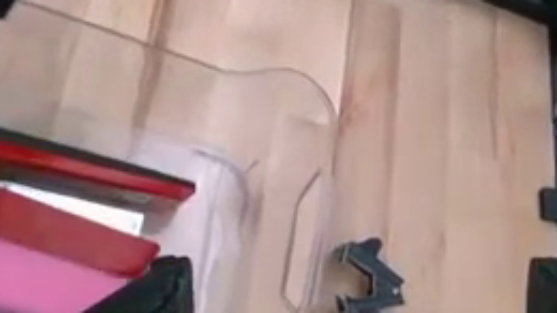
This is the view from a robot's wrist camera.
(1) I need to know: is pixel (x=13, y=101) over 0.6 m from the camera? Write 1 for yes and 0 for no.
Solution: 0
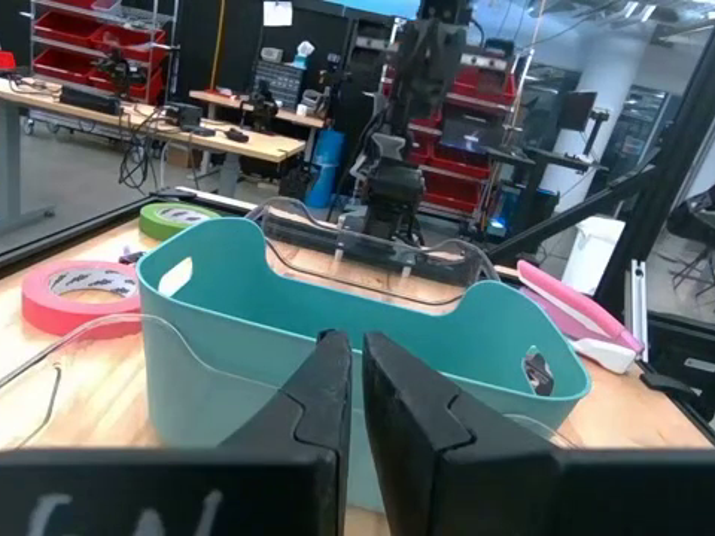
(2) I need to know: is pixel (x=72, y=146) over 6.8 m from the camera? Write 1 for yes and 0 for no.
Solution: 0
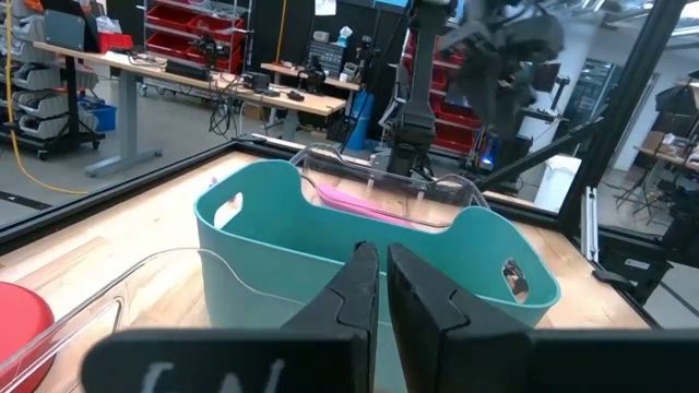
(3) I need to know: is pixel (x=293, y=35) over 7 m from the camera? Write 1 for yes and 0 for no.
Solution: 0
